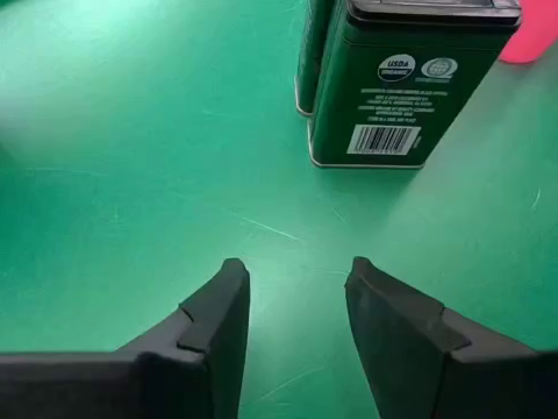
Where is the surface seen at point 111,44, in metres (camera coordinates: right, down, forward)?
(-0.102, -0.100, 0.224)

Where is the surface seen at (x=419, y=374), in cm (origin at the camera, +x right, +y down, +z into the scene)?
(2.5, 2.9, 6.7)

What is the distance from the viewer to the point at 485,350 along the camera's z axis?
5.9 cm

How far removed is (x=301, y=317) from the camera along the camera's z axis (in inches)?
6.11

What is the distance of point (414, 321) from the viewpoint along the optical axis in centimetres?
6.9

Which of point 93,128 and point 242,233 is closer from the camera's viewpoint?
point 242,233

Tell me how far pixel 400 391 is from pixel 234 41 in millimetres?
216

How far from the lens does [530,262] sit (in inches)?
6.82

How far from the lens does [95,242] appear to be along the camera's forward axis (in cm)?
16.5

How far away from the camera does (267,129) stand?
0.200 metres

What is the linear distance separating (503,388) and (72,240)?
168 millimetres

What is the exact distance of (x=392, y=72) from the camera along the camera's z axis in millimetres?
140

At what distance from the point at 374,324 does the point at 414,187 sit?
4.69 inches

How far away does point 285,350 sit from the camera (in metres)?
0.148

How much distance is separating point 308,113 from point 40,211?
0.467 feet

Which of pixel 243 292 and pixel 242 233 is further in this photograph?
pixel 242 233

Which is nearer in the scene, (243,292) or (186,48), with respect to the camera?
(243,292)
